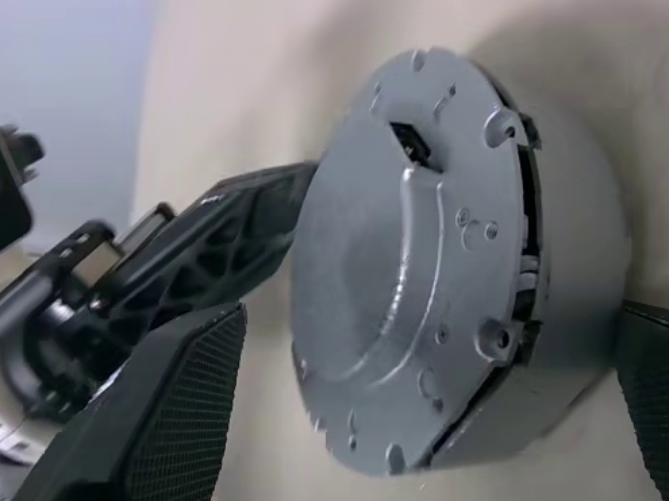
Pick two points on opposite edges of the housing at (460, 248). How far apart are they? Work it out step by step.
Actual size ≈ 7.0 cm
Endpoints: (460, 56), (460, 465)
Size in pixels = 465 - 56 = 409 px
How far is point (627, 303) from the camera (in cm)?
8.7
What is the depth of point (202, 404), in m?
0.076
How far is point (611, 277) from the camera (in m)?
0.089
